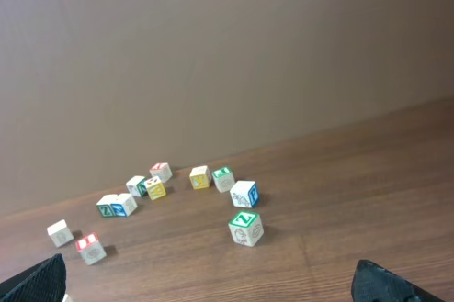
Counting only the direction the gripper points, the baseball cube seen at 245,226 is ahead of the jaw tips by 23 centimeters.
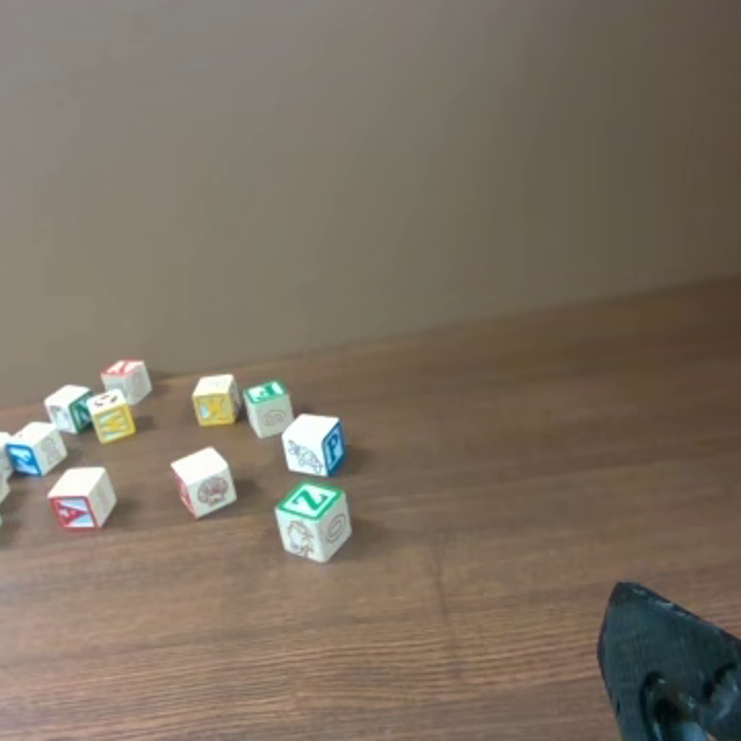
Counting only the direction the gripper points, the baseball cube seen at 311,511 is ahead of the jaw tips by 23 centimeters.
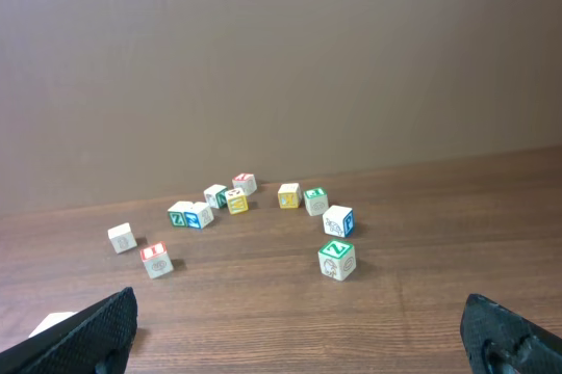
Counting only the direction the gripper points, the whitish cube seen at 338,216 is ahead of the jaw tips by 31 centimeters.
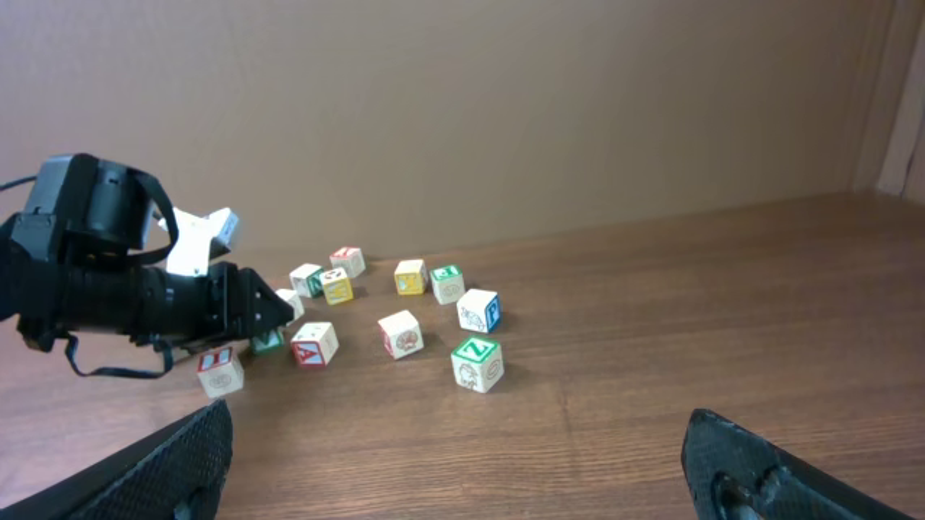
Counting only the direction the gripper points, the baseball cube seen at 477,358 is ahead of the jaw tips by 23 centimeters.
